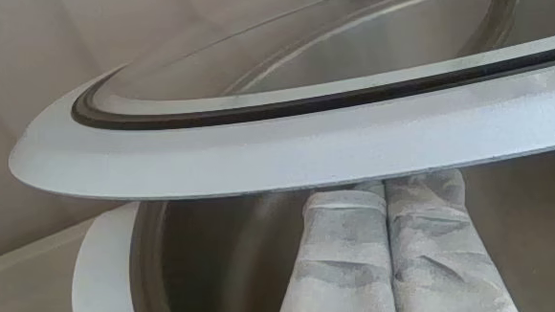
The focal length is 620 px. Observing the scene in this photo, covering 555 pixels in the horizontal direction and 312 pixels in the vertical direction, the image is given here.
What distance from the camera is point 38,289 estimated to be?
1.552 feet

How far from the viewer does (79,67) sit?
42.8cm

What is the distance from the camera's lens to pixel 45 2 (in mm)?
402

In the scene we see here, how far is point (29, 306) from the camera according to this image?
0.471 m

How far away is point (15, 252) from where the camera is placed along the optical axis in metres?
0.488

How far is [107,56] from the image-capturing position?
42.8cm

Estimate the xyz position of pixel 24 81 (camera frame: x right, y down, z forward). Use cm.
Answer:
(-16.6, -4.9, 42.6)

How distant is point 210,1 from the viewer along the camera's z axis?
424mm

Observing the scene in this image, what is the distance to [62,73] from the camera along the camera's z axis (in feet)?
1.401

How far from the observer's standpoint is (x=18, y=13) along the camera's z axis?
0.402 m
